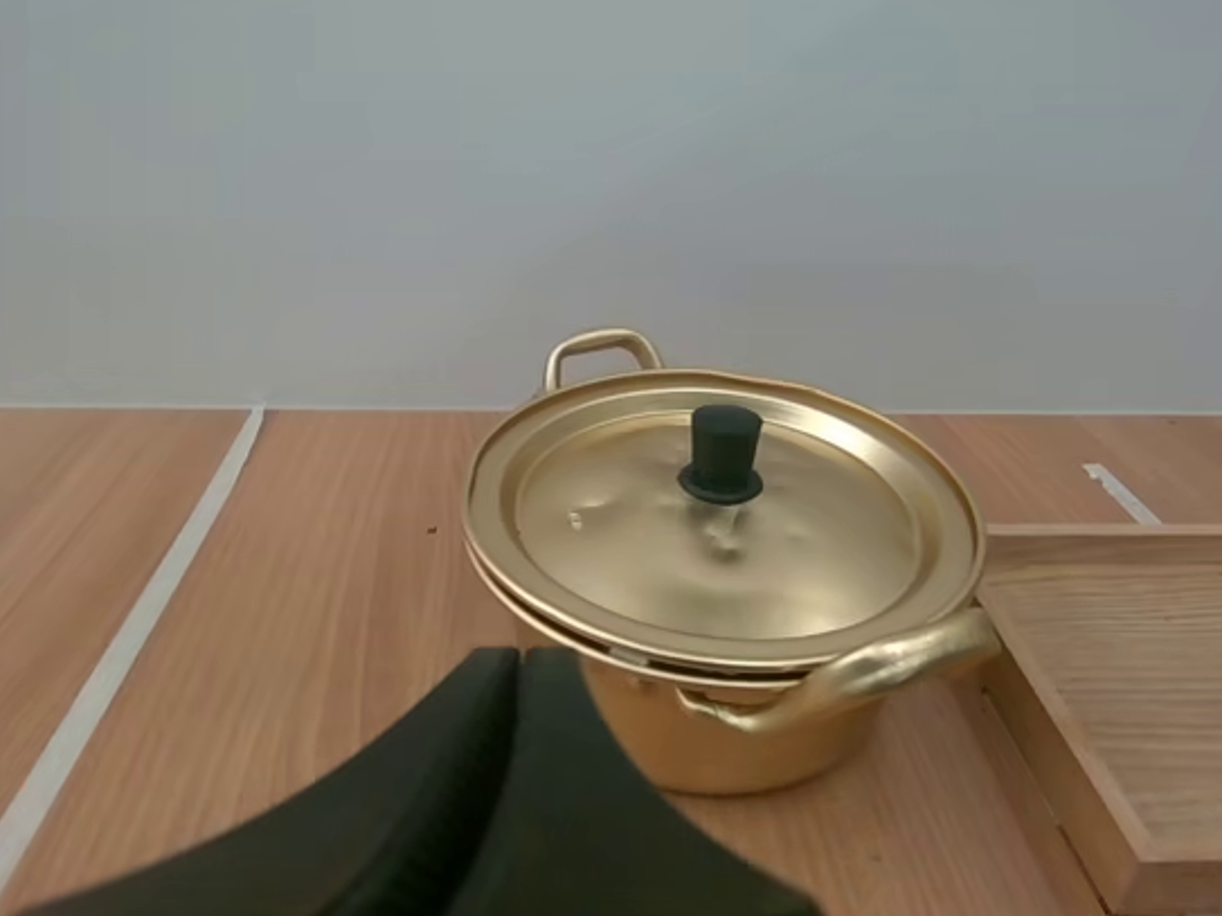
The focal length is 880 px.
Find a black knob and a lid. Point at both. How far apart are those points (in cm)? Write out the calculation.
Black knob: at (721, 478), depth ≈ 27.8 cm
Lid: at (696, 518), depth ≈ 27.3 cm
Gap across the image ≈ 1.5 cm
Depth gap = 27.8 − 27.3 = 0.5 cm
Straight-line distance = √(gap across the image² + depth gap²) = √(1.5² + 0.5²) = 1.6 cm
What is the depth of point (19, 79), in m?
0.391
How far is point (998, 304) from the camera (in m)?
0.481
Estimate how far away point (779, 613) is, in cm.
24.4
